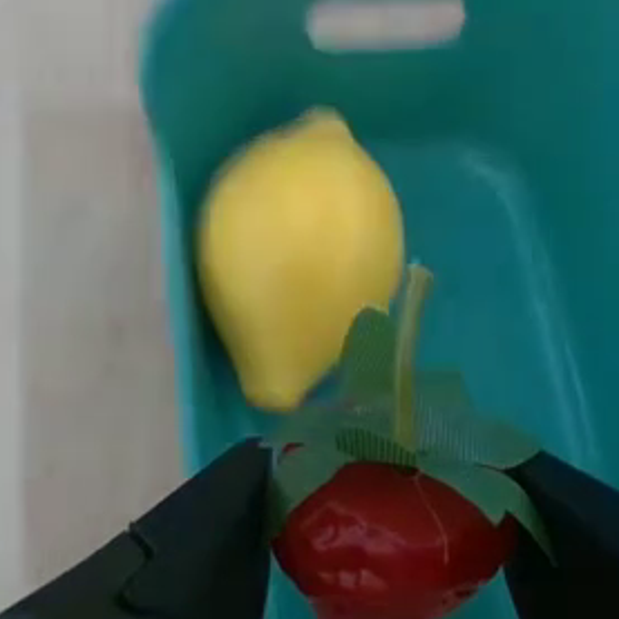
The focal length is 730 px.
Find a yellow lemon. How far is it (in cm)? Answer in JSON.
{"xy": [300, 229], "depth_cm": 13.6}
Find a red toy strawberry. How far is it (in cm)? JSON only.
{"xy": [398, 503], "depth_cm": 8.3}
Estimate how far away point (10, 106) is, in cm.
18.2
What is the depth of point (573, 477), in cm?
9.1
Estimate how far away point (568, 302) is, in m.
0.174
